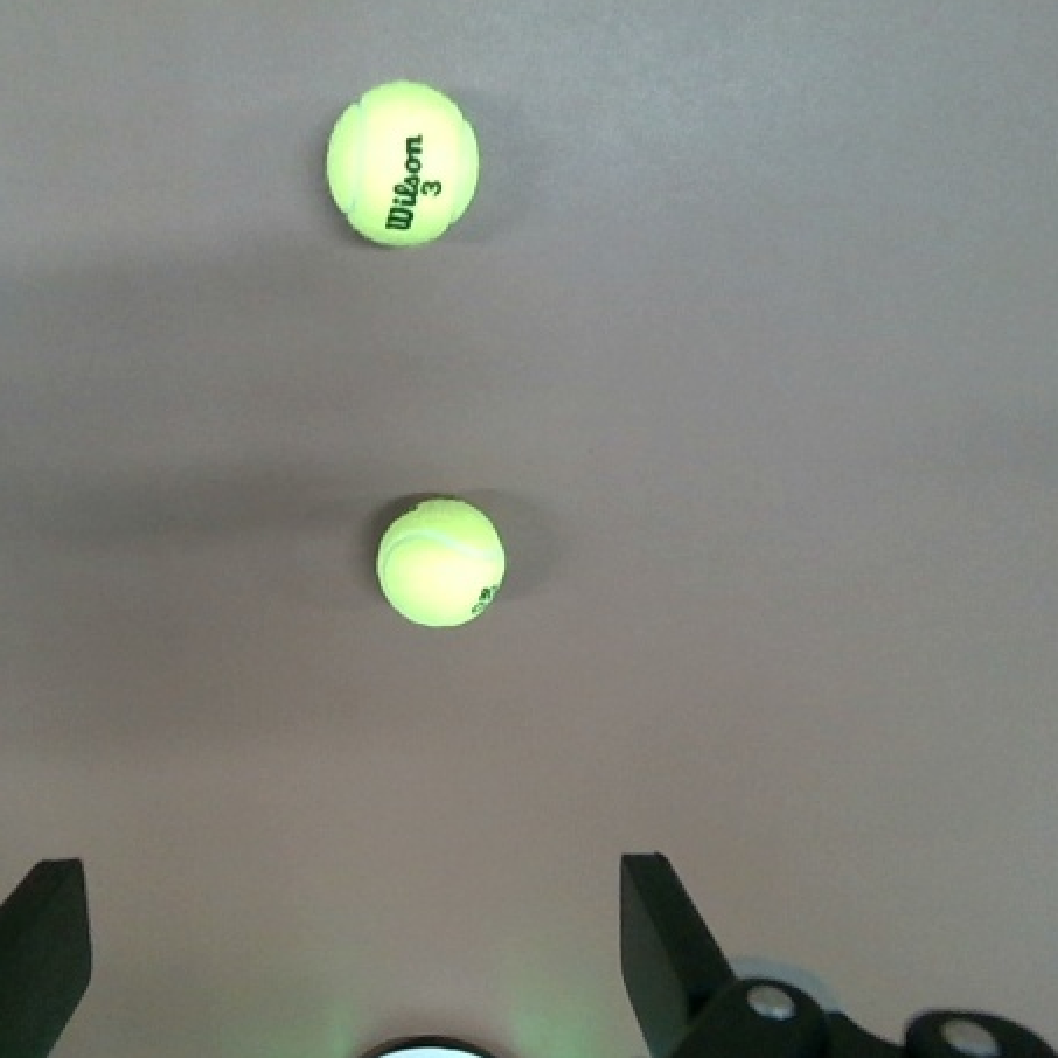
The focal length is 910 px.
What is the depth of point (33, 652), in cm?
54.7
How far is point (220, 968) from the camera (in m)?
0.645
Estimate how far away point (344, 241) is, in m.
0.453
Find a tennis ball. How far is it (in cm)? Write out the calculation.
Position in the image: (400, 155)
Edges: (328, 163), (477, 163)
Size in the image = 477 − 328 = 149 px
Physical size ≈ 6.6 cm
Distance = focal length × physical size ÷ size in the image = 910 × 6.6 ÷ 149 = 40.3 cm
